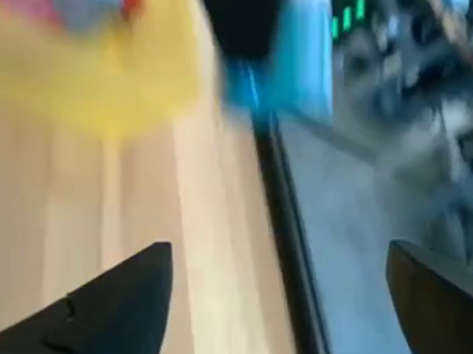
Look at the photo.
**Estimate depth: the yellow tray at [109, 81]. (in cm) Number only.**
23.1

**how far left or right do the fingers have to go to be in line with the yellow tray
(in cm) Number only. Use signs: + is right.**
-8.2

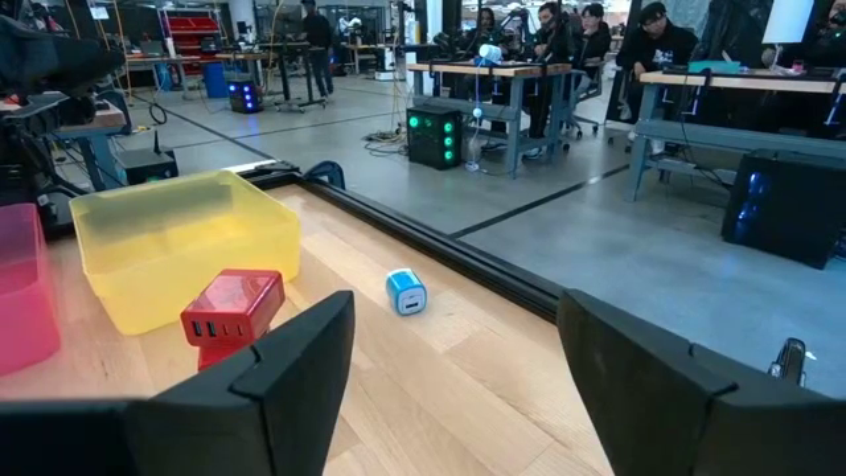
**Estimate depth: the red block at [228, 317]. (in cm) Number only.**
26.4

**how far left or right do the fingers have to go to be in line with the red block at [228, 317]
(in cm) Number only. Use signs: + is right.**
-13.0

